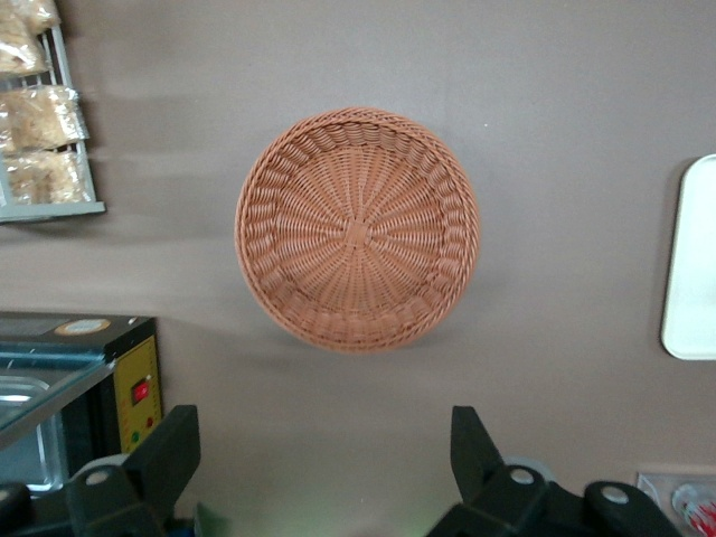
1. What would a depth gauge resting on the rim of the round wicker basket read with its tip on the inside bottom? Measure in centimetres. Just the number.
4.3
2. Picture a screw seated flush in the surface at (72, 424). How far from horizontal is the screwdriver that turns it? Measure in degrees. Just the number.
82
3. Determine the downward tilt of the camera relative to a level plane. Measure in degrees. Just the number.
79
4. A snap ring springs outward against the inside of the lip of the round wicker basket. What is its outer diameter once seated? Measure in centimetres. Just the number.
27.4
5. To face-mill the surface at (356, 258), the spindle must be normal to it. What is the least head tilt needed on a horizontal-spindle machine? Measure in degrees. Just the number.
89
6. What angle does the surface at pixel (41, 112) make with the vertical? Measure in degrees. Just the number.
85
